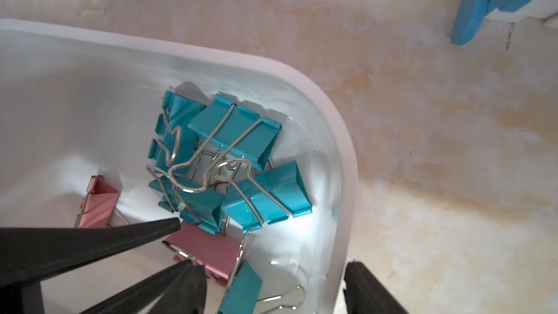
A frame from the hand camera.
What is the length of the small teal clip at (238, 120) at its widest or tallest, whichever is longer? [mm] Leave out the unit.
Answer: 55
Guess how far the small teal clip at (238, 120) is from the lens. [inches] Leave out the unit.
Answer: 6.5
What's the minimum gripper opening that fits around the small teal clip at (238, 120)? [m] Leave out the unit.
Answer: 0.032
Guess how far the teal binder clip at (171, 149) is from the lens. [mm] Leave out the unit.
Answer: 175
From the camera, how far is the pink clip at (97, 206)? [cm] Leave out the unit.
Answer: 19.7
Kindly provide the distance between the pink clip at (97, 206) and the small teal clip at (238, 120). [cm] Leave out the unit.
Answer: 14.2
